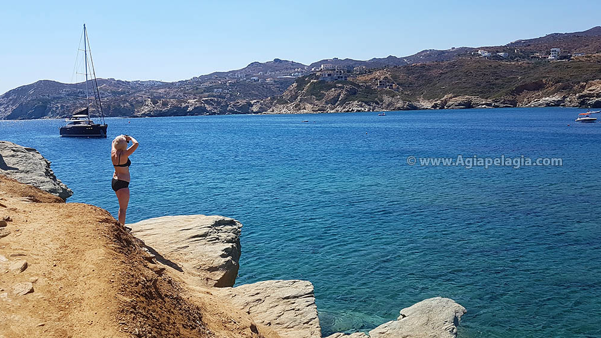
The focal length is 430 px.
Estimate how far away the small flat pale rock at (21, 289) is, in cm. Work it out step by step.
Edges: (12, 291), (33, 287)
Real size ≈ 28.3 cm
Size in pixels = √((33 - 12)² + (291 - 287)²) = 21 px
Depth = focal length · real size / size in pixels = 430 · 28.3 / 21 = 579.5 cm
